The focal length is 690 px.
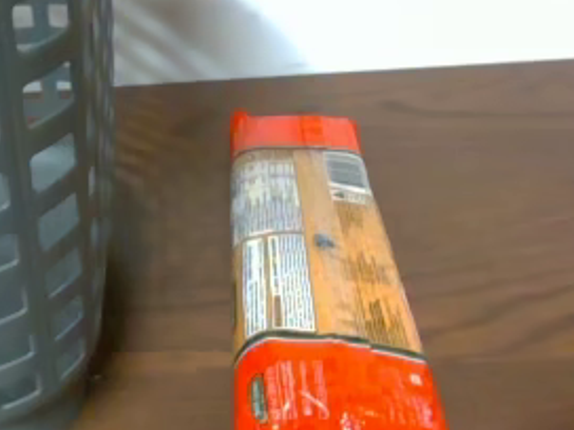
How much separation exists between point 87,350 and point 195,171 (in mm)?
233

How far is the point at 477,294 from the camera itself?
0.387m

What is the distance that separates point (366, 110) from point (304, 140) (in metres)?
0.124

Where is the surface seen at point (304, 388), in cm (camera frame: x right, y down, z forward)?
(0.6, 6.9, 27.3)

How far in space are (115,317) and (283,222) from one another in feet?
0.342

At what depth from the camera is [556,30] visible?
646mm

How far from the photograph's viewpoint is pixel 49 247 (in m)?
0.217

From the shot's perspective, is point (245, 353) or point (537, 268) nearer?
point (245, 353)

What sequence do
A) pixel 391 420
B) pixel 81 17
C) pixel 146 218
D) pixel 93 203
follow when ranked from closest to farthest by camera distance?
pixel 81 17 → pixel 93 203 → pixel 391 420 → pixel 146 218

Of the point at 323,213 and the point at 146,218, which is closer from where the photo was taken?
the point at 323,213

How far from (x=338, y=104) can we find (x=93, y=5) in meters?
0.367

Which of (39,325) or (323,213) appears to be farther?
(323,213)

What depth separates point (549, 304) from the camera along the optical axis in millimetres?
383

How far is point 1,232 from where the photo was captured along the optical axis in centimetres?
19.8

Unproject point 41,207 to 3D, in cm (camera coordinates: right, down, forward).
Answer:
(-7.7, -0.3, 20.5)

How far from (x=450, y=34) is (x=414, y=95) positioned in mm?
79

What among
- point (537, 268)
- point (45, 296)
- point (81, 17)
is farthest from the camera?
point (537, 268)

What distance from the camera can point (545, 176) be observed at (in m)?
0.491

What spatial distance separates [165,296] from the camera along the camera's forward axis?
14.65 inches

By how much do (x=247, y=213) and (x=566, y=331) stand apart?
17.0 cm

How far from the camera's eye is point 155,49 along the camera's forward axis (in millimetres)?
599

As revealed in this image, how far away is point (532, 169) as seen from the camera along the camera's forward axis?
49.9 centimetres

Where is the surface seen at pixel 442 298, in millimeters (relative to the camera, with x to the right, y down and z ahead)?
(80, 45, 382)
